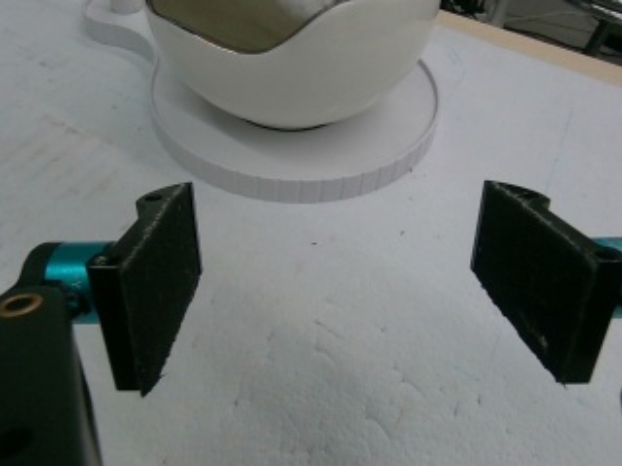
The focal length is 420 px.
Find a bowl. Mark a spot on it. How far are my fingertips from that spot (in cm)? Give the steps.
Where the fingertips would meet: pixel (336, 257), depth ≈ 11.2 cm
Bowl: pixel (300, 66), depth ≈ 16.0 cm
Ahead = object depth - fingertip depth = 16.0 - 11.2 = 4.8 cm
Right of the fingertips ≈ -1.0 cm
Down from the fingertips ≈ -6.9 cm
Total distance = √(ahead² + right² + down²) = √(4.8² + (-1.0)² + (-6.9)²) = 8.5 cm
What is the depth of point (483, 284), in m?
0.111
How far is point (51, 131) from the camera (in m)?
0.228
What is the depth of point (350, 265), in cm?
18.5
